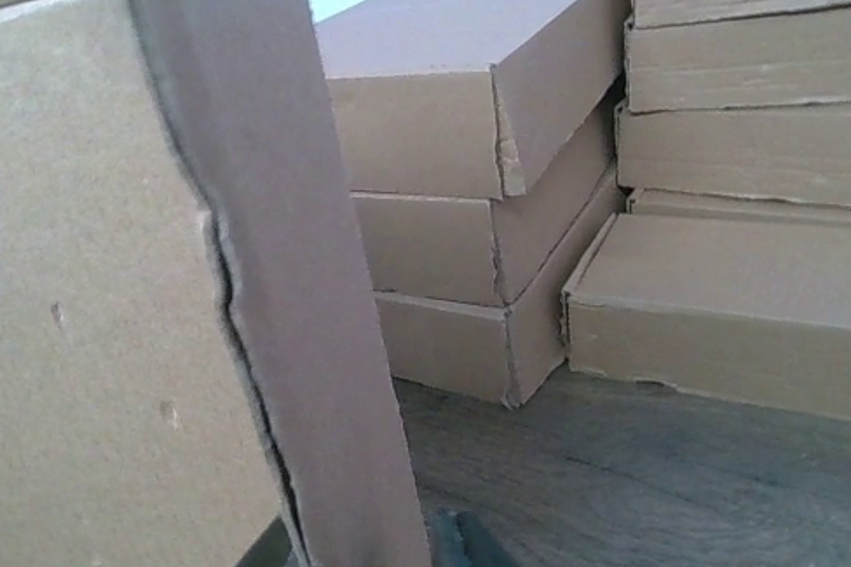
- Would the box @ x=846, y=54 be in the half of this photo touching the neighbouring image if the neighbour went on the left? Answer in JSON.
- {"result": "no"}
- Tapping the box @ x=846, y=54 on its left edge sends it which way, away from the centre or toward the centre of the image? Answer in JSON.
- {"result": "away from the centre"}
